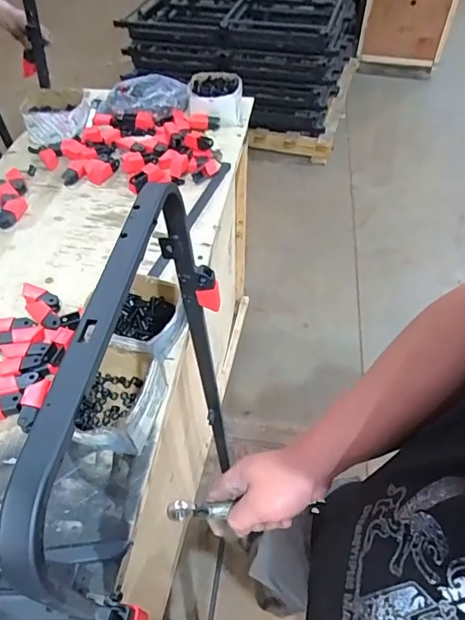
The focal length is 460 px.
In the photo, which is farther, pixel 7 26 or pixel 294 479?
pixel 7 26

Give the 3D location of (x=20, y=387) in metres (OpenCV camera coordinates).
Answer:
(-0.349, 0.130, 0.736)

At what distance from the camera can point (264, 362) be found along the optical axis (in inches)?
71.37

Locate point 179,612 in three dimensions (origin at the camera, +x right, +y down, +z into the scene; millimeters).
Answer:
(-145, 823, 1172)

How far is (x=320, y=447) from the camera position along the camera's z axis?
42.9 centimetres

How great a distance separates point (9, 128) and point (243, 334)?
128.6 centimetres

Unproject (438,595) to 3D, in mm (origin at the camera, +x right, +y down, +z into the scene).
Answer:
(119, 165, 256)

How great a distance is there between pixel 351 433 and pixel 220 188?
2.987ft

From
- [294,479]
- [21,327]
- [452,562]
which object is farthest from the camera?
[21,327]

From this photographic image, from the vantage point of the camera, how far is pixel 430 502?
0.279 meters

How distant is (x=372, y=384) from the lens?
422 mm

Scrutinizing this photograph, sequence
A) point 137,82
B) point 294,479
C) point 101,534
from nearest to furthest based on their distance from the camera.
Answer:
point 294,479 → point 101,534 → point 137,82

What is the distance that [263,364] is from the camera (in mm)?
1804

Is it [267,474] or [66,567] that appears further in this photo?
[267,474]

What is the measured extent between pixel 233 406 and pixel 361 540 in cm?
134.5

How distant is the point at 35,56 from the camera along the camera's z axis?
163.7 cm

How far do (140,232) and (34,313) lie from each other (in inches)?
17.26

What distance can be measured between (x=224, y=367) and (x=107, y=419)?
0.932 metres

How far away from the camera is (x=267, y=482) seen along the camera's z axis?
436 mm

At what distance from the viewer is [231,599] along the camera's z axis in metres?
1.145

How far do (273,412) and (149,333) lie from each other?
3.239ft

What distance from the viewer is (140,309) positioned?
0.850 m

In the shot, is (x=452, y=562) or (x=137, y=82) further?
(x=137, y=82)
